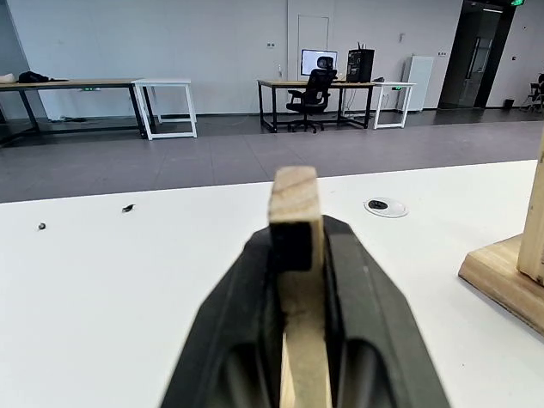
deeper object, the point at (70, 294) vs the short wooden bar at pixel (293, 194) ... The point at (70, 294)
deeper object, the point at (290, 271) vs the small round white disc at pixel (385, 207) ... The small round white disc at pixel (385, 207)
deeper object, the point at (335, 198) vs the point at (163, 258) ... The point at (335, 198)
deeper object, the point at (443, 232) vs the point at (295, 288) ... The point at (443, 232)
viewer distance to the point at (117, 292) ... 226mm
